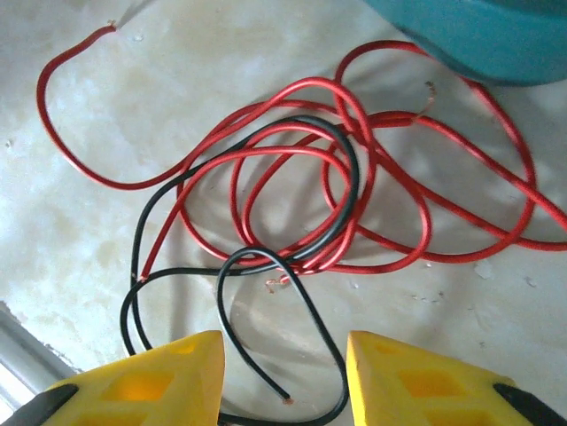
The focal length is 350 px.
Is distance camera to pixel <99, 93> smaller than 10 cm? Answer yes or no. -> no
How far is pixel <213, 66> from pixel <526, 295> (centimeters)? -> Roughly 16.5 cm.
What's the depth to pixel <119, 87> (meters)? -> Depth: 0.187 m.
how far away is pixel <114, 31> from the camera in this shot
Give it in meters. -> It's 0.189 m away.
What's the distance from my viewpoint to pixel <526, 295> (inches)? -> About 4.9 in from the camera.
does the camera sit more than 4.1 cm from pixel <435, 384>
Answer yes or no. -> yes
